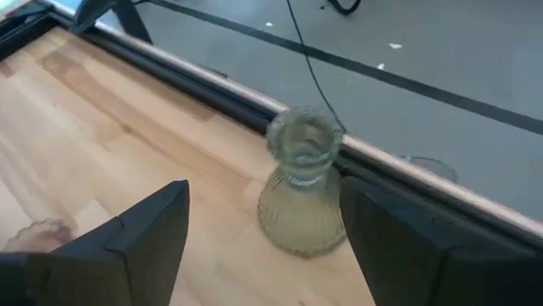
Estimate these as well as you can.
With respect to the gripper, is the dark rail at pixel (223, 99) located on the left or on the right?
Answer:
left
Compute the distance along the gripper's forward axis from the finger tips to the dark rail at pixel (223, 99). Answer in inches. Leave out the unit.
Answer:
7.4
